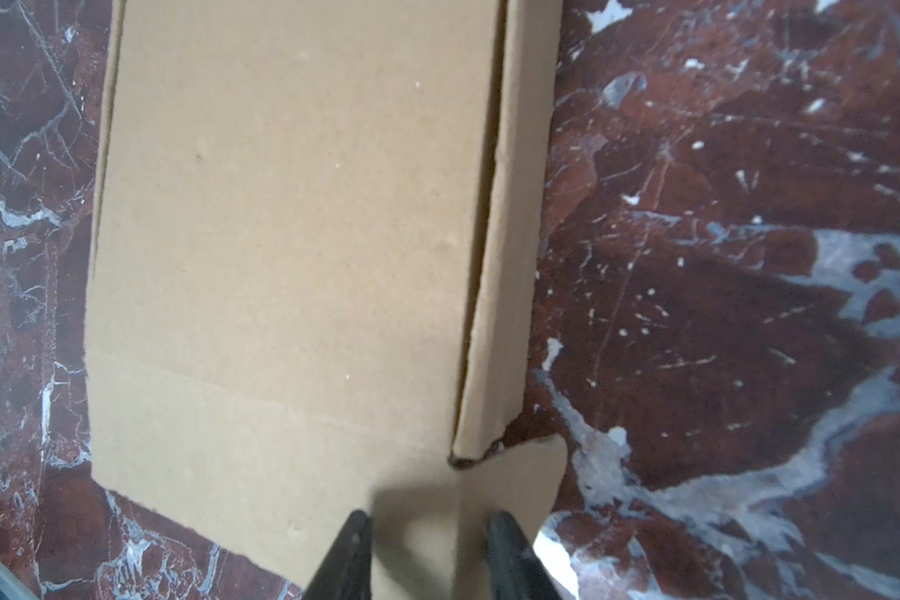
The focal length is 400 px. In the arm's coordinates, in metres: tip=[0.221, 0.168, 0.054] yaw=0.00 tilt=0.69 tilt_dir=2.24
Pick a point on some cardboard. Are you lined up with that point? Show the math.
Cardboard: pixel (327, 105)
Going straight down, the gripper lands at: (419, 530)
Gap right in the picture ≈ -0.023 m
Gap up in the picture ≈ 0.099 m
Picture right, in the arm's axes = (cos(yaw), sin(yaw)) = (cos(0.00), sin(0.00)) = (1.000, 0.000)
Picture up, in the arm's axes = (-sin(yaw), cos(yaw)) = (0.000, 1.000)
Move = gap right * picture right + gap up * picture up = -0.023 * (1.000, 0.000) + 0.099 * (0.000, 1.000) = (-0.023, 0.099) m
New position = tip + move = (0.221, 0.168) + (-0.023, 0.099) = (0.198, 0.267) m
Length of the move = sqrt((-0.023)^2 + 0.099^2) = 0.102 m
Lined up (within 0.02 m)? 0.102 >= 0.02, so no
